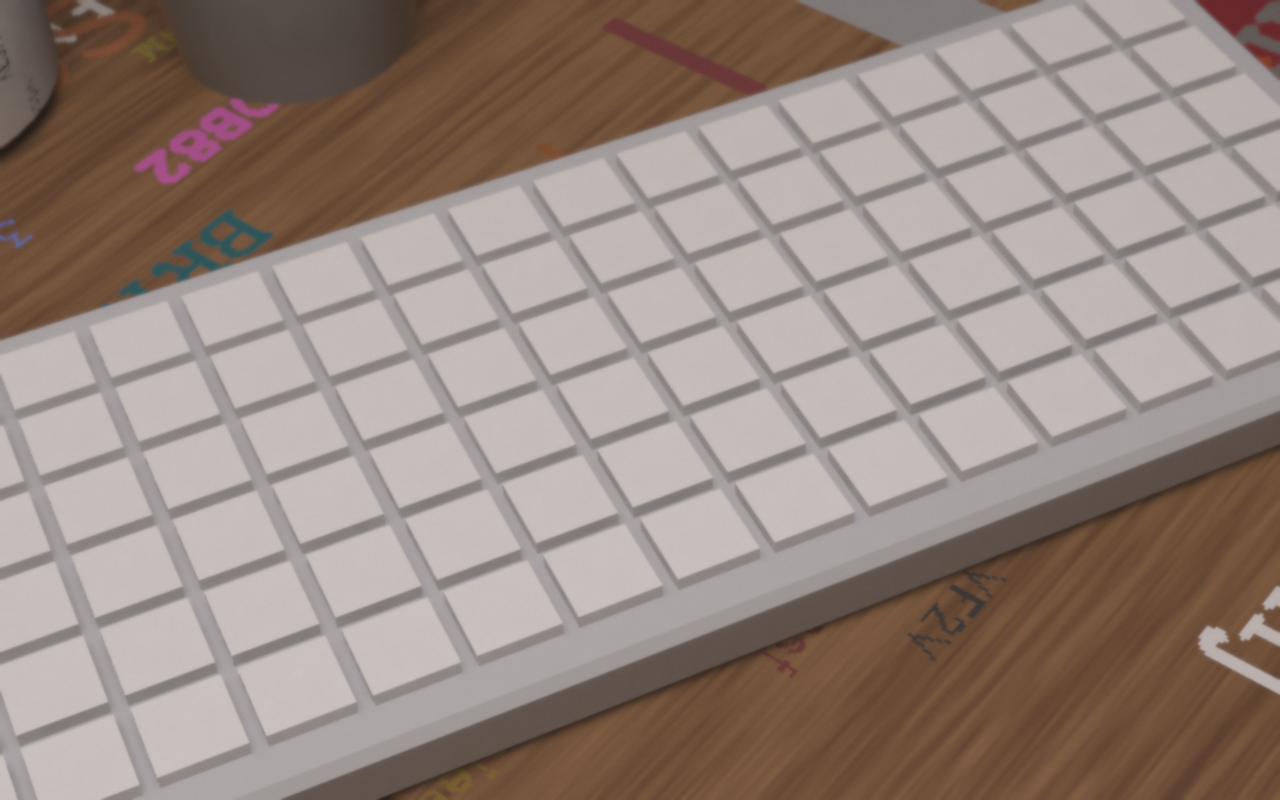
Q1. Give me the range from the camera to point (x=730, y=531). In centimetres, please. Tell me briefly.
A1. Roughly 43.0 centimeters from the viewpoint.

Q2. Depth to the keyboard at (x=633, y=410), please. In centimetres, please. Tell me briefly.
A2. About 45.2 centimeters.

Q3. Seen from the camera, which is farther off, point (x=245, y=632) or point (x=1134, y=191)? Answer in a sentence.
A3. The more distant is point (x=1134, y=191).

Q4. depth of point (x=1164, y=3)
In centimetres, please. Tell me briefly.
A4. Around 53.3 centimeters.

Q5. Distance of point (x=35, y=558) relative to the keyboard at (x=633, y=410) in centimetres? Tell me briefly.
A5. Looks like 11.2 centimeters.

